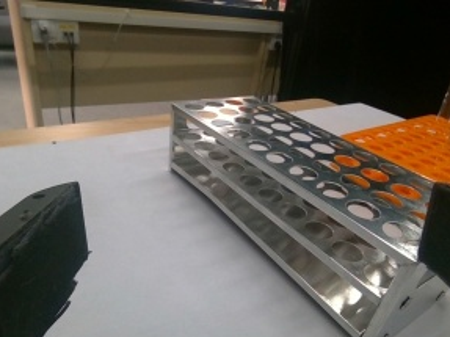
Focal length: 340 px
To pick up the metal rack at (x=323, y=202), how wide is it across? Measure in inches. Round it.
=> ~4in.
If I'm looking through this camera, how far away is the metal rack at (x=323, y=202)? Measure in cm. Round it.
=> ~20cm.
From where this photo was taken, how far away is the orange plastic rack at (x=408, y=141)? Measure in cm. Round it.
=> ~39cm.
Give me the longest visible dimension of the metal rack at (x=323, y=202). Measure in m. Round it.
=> ~0.25m.
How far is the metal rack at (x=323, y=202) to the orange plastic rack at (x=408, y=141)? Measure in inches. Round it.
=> ~10in.
